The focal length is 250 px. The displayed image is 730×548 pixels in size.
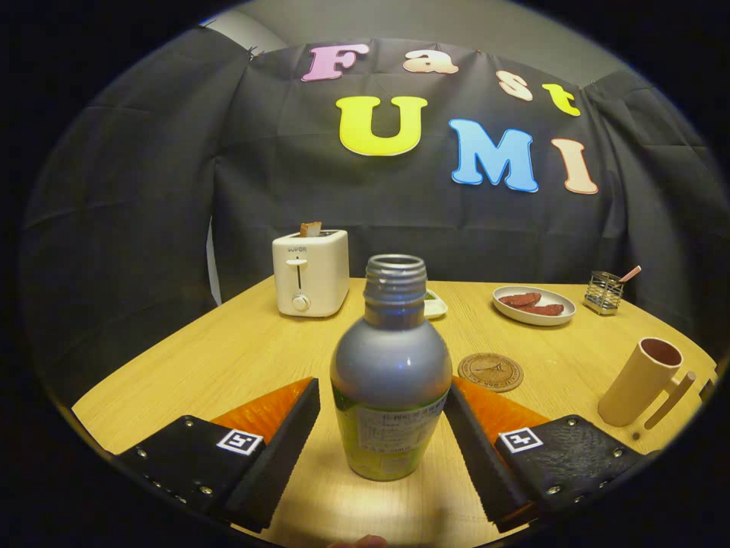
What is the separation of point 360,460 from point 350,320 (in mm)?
312

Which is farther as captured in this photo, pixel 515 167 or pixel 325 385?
pixel 515 167

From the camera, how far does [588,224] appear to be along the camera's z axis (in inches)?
25.77

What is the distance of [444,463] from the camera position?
5.47 inches

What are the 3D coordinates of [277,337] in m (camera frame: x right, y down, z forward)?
(-0.137, 0.111, 0.359)

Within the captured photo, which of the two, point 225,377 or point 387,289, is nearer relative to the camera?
point 387,289

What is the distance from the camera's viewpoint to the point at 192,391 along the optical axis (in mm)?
214

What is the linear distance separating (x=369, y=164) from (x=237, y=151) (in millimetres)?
475

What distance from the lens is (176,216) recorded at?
59.1 centimetres

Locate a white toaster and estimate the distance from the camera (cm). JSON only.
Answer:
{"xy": [311, 272], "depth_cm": 40.2}

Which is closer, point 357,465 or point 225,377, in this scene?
point 357,465

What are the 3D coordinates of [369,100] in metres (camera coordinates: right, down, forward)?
(0.002, -0.675, 0.643)

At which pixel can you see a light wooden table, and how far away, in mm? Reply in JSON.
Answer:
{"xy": [230, 358], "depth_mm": 293}

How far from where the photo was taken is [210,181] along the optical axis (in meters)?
0.689

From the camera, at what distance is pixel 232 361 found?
0.287 meters

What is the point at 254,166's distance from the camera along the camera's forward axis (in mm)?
706

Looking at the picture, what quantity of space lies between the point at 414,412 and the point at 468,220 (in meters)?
0.732

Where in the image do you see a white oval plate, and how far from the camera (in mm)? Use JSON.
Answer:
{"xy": [535, 304], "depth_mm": 450}

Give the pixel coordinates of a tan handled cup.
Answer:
[642,380]

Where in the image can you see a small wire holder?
[604, 294]

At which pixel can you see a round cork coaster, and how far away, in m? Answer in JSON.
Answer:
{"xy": [490, 371], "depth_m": 0.259}

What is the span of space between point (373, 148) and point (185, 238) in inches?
26.43

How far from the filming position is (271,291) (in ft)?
1.845
